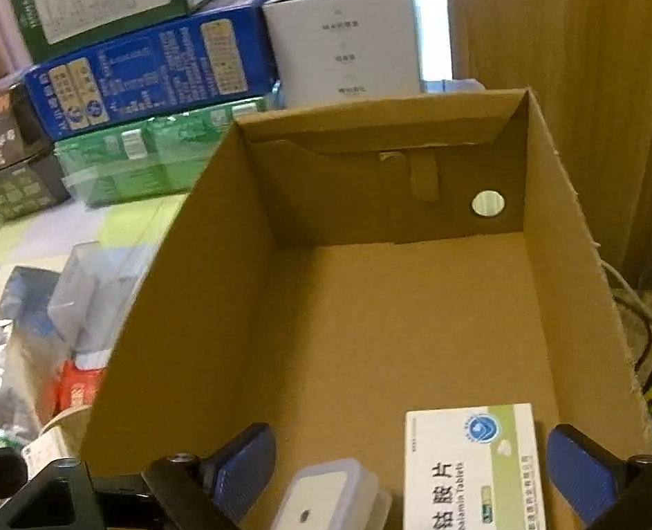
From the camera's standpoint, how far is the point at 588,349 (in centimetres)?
20.4

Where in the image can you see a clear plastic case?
[88, 286]

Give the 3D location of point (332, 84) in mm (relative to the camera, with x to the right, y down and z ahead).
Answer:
(2, -165, 455)

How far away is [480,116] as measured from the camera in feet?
1.05

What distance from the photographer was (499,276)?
0.36 meters

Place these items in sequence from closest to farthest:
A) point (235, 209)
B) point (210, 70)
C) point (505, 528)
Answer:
1. point (505, 528)
2. point (235, 209)
3. point (210, 70)

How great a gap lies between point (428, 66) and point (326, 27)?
249mm

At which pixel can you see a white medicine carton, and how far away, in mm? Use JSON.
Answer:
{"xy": [472, 487], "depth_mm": 231}

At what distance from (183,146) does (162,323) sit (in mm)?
287

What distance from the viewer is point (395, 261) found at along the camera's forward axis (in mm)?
396

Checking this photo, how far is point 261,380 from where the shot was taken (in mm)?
339

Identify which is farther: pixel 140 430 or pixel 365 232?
pixel 365 232

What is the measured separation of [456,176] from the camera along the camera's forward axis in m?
0.36

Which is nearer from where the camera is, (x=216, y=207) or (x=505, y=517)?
(x=505, y=517)

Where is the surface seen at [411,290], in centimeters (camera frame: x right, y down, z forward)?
(6.2, 1.9, 37.1)

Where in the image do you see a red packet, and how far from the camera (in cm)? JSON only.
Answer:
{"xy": [78, 387], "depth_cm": 35.2}

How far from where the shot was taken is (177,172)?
20.32 inches

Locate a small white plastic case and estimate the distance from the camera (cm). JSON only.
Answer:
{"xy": [323, 515], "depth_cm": 21.6}

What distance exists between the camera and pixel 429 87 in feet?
1.89

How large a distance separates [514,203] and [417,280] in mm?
94

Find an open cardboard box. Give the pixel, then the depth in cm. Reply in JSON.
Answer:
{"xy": [178, 272], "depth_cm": 27.4}

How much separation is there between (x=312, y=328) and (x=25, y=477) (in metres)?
0.24
